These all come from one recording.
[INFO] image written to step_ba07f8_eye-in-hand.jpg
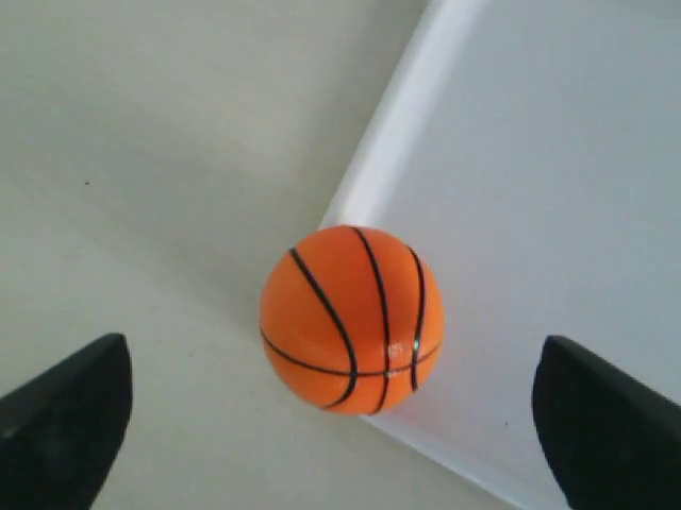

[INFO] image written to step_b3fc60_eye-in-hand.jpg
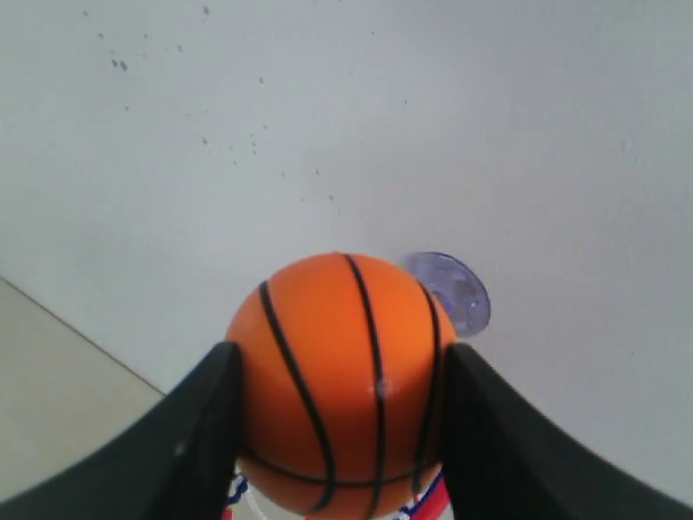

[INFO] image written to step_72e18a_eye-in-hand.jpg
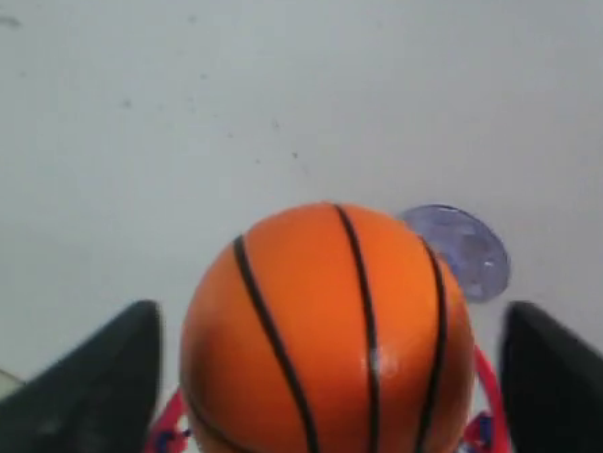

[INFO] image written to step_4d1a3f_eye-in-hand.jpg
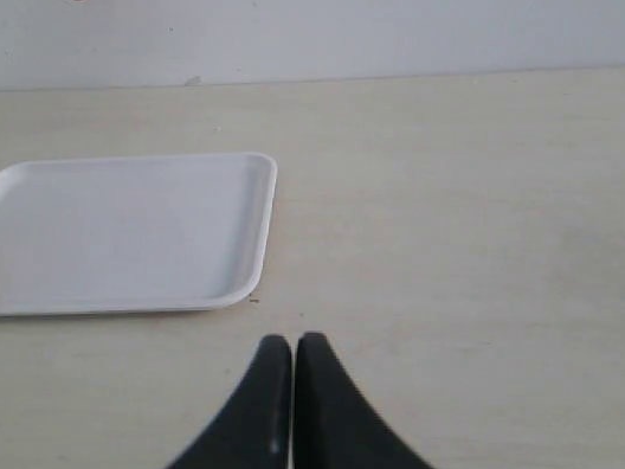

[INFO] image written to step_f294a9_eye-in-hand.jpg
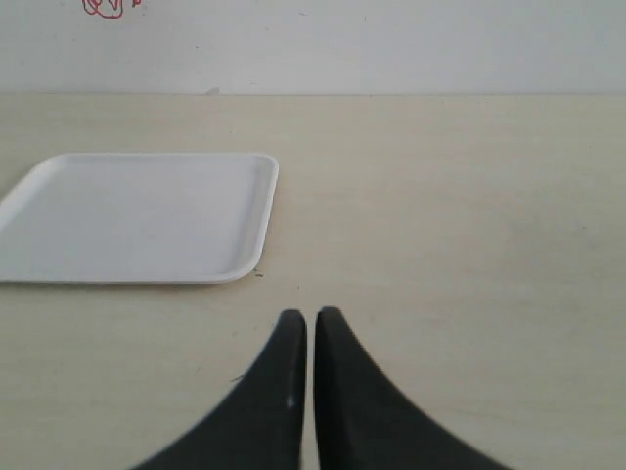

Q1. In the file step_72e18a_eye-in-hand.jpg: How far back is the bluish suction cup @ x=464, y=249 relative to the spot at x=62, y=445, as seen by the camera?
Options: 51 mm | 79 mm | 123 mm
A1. 123 mm

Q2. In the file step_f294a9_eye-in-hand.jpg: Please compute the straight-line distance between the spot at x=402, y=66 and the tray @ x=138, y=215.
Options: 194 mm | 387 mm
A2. 387 mm

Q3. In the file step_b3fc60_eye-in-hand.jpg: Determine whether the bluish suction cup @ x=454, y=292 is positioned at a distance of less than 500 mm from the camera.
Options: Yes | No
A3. Yes

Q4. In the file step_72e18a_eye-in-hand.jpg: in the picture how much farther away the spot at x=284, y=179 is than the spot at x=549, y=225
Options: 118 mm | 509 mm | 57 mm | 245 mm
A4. 57 mm

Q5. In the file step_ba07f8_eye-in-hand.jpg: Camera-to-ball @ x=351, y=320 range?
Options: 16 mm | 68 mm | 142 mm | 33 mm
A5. 142 mm

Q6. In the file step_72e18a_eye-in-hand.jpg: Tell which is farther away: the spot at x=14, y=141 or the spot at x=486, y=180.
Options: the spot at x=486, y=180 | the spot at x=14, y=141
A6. the spot at x=14, y=141

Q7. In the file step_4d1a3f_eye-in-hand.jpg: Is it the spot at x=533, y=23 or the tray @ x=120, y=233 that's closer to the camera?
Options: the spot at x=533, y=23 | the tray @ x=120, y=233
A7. the tray @ x=120, y=233

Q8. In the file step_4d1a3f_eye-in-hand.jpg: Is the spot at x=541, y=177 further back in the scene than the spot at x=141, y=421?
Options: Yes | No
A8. Yes

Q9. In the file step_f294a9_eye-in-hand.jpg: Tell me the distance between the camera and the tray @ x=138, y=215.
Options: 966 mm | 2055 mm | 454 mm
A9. 454 mm

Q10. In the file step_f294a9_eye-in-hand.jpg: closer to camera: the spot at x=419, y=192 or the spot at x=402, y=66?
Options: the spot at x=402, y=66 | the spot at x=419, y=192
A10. the spot at x=419, y=192

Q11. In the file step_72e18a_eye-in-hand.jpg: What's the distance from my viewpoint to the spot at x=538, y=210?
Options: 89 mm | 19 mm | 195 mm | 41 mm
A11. 195 mm

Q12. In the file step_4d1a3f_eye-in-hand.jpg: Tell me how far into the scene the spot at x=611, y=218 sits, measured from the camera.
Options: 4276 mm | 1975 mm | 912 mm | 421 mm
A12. 421 mm

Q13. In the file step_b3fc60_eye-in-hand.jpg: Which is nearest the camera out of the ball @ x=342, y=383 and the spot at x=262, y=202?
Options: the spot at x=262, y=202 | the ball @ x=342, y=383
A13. the ball @ x=342, y=383

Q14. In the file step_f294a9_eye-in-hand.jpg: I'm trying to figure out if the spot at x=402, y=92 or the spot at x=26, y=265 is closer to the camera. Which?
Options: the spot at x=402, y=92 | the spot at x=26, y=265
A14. the spot at x=26, y=265

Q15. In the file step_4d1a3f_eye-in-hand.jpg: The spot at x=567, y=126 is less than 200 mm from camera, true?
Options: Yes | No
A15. No

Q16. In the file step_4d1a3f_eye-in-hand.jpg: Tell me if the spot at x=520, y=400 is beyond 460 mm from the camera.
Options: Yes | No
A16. No

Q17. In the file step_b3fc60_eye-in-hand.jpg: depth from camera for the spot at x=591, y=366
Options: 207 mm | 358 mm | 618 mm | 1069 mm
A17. 207 mm

